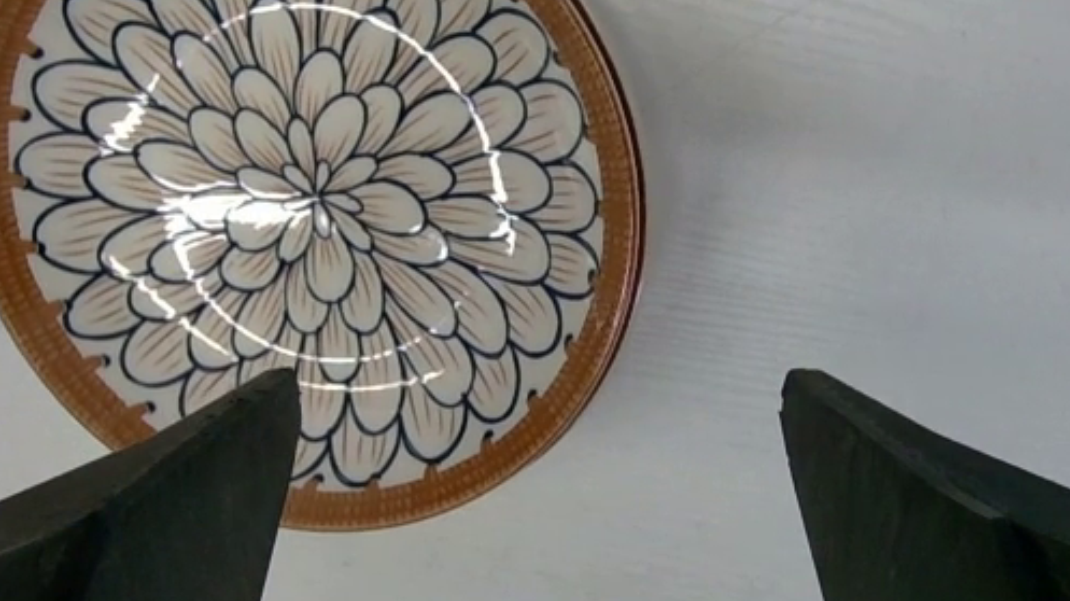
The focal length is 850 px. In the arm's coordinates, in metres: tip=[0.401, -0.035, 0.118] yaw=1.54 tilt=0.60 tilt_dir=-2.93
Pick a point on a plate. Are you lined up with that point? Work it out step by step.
Plate: at (293, 117)
Going straight down, the gripper lands at: (592, 256)
Error right in the picture ≈ -0.095 m
Error up in the picture ≈ 0.036 m
Picture right, in the arm's axes = (cos(yaw), sin(yaw)) = (cos(1.54), sin(1.54)) = (0.031, 1.000)
Picture up, in the arm's axes = (-sin(yaw), cos(yaw)) = (-1.000, 0.031)
Move = error right × picture right + error up × picture up = -0.095 × (0.031, 1.000) + 0.036 × (-1.000, 0.031) = (-0.039, -0.094) m
Target = tip + move = (0.401, -0.035) + (-0.039, -0.094) = (0.362, -0.129) m
Length of the move = √((-0.039)² + (-0.094)²) = 0.102 m
Lined up (within 0.02 m)? 0.102 ≥ 0.02, so no
